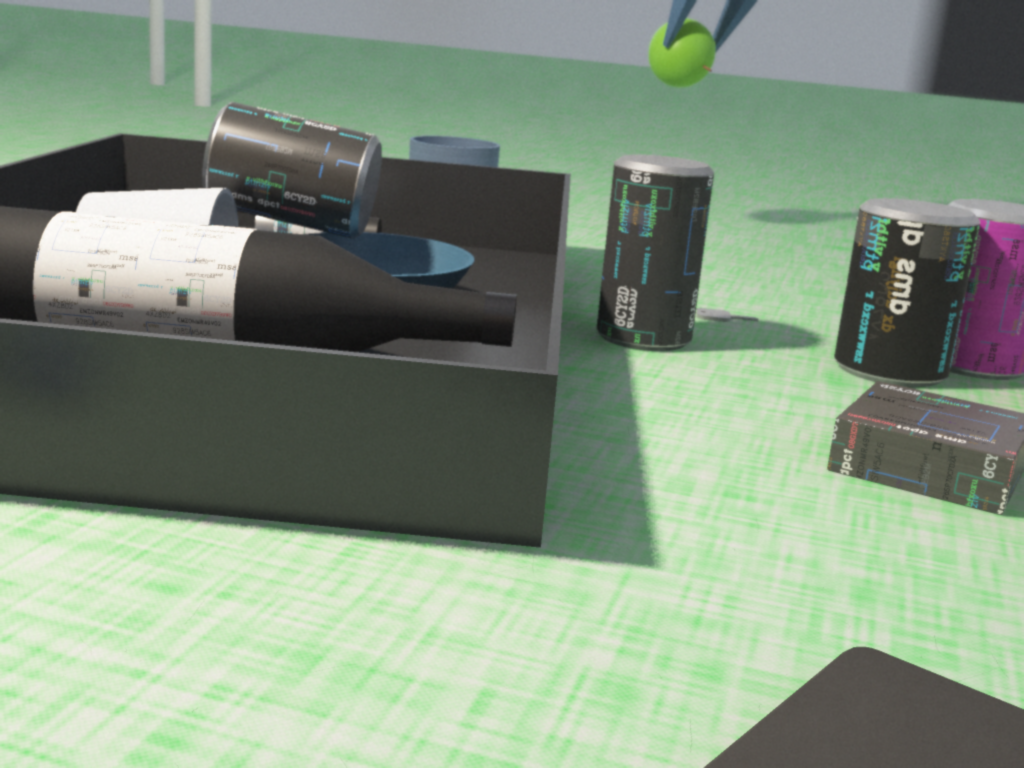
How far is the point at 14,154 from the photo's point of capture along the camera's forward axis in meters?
1.370

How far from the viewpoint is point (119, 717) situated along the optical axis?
0.357m

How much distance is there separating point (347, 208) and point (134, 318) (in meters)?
0.202

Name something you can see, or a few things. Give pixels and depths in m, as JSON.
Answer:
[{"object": "box", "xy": [931, 446], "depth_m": 0.576}, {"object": "bottle", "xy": [225, 285], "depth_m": 0.645}]

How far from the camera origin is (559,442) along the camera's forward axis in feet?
2.012

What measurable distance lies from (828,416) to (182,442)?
378mm

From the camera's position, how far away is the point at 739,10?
114.8 centimetres

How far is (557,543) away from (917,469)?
200 mm

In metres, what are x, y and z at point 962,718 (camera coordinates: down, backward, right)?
(0.105, -0.373, 0.141)

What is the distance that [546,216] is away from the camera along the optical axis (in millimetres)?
1049

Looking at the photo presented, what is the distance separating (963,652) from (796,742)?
11.8 centimetres

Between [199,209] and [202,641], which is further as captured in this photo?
[199,209]

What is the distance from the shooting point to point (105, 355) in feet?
1.568

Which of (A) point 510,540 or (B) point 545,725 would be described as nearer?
(B) point 545,725

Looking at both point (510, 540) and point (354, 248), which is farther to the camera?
point (354, 248)

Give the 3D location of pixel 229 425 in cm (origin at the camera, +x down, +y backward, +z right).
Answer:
(1.7, -48.4, -11.5)

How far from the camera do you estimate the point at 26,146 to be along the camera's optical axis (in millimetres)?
1436

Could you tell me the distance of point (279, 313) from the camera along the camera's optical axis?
645 mm
